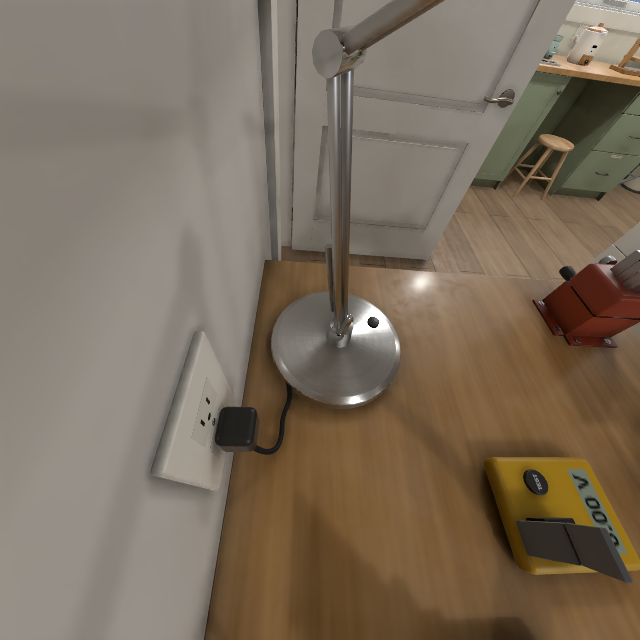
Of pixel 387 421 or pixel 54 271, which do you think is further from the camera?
pixel 387 421

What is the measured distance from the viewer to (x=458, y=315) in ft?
1.343

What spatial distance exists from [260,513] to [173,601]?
111 millimetres

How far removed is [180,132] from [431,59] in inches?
55.33

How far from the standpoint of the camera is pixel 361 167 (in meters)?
1.364

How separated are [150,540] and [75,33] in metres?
0.168

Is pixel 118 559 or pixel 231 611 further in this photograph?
pixel 231 611

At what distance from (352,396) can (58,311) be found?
270mm

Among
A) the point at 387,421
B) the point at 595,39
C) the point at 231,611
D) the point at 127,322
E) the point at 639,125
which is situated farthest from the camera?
the point at 639,125

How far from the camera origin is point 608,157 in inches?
93.81

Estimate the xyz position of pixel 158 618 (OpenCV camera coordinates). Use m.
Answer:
(-0.075, 0.138, 0.122)

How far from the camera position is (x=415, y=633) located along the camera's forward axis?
8.23 inches

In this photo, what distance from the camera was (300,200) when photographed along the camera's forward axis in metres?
1.504

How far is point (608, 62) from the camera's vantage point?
7.532 feet

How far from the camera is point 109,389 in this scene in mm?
81

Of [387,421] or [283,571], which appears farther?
[387,421]

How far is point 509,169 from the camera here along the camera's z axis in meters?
2.458

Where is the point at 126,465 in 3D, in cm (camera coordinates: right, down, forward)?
(-6.7, 5.0, 9.2)

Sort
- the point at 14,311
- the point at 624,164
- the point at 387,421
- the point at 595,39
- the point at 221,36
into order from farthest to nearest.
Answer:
the point at 624,164 → the point at 595,39 → the point at 387,421 → the point at 221,36 → the point at 14,311

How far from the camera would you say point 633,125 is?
85.95 inches

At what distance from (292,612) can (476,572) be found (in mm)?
163

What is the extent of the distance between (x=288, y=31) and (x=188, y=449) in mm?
1446

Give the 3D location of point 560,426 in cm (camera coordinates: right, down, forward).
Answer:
(29.3, 13.0, 32.2)
